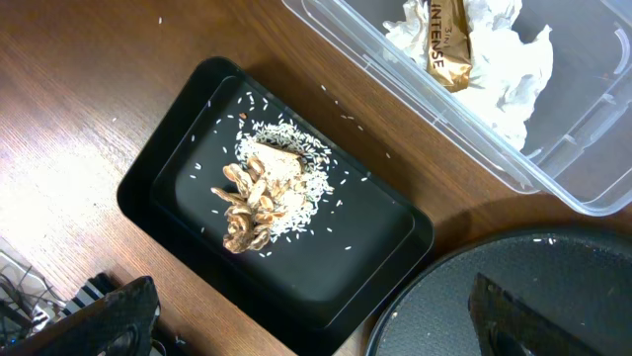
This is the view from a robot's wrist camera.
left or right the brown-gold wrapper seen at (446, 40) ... right
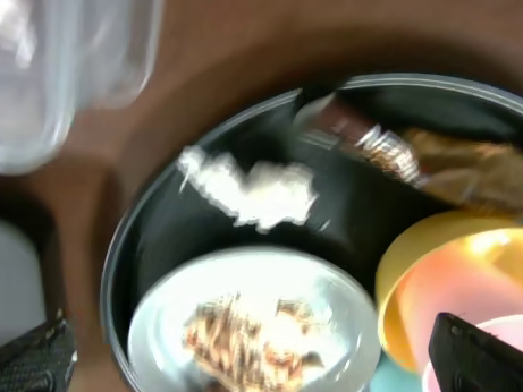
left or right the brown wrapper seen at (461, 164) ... right
